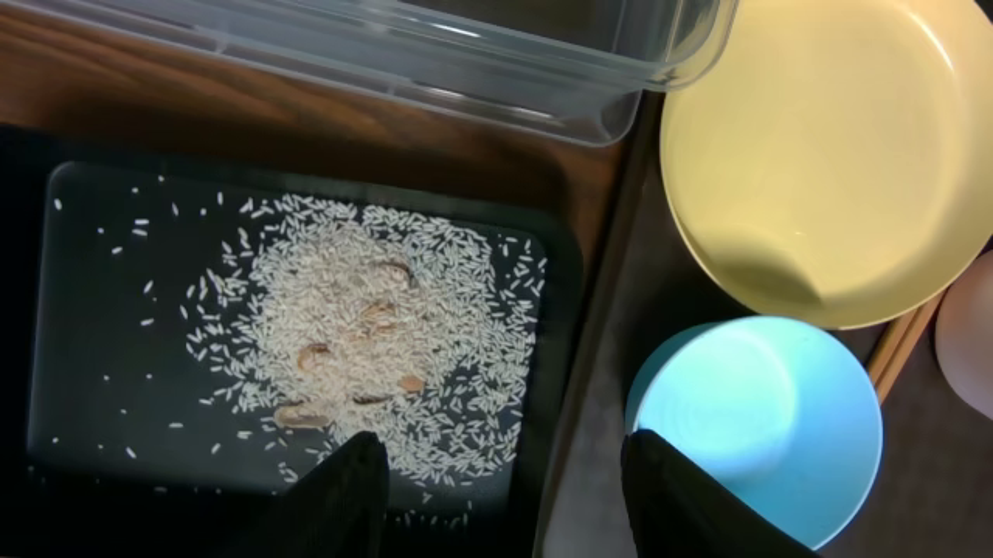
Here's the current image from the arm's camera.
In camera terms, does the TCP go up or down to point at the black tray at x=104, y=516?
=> Direction: down.
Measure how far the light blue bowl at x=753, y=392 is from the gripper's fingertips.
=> It measures 22.6 centimetres.
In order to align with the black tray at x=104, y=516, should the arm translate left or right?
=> That's left.
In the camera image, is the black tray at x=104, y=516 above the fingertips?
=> No.
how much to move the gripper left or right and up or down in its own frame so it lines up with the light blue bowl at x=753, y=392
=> Go 13.8 centimetres right and 10.3 centimetres down.
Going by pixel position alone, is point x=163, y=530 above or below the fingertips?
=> Point x=163, y=530 appears below the fingertips in the picture.
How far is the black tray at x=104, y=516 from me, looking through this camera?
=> Somewhere near 25.6 centimetres.
